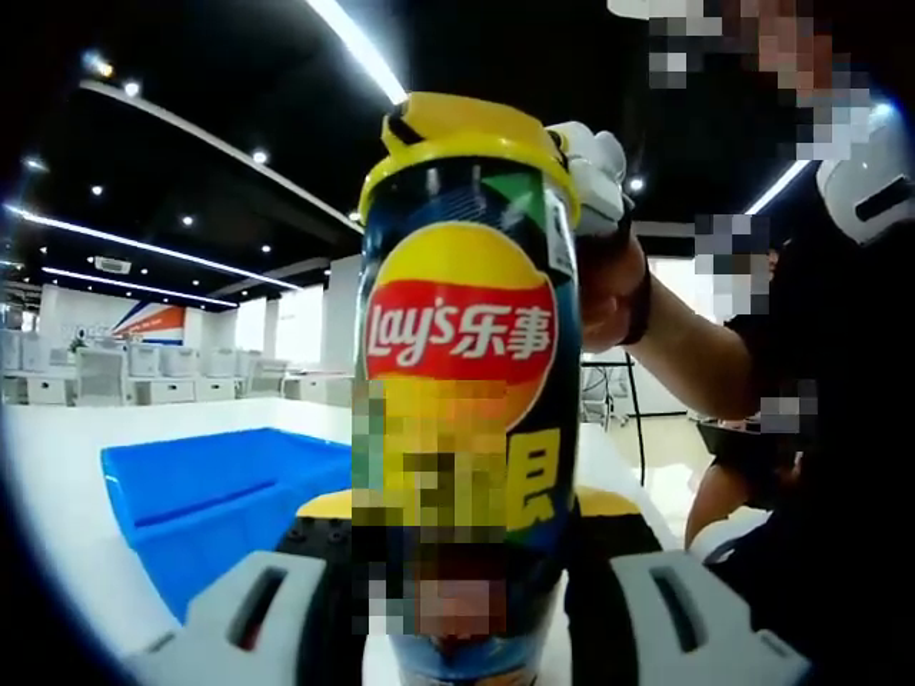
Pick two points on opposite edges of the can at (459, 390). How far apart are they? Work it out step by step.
Physical size ≈ 5.8 cm
Endpoints: (353, 386), (578, 396)
Size in the image = √((578 − 353)² + (396 − 386)²) = 225 px
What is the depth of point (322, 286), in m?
4.955
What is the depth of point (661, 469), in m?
2.011
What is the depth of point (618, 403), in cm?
377.7
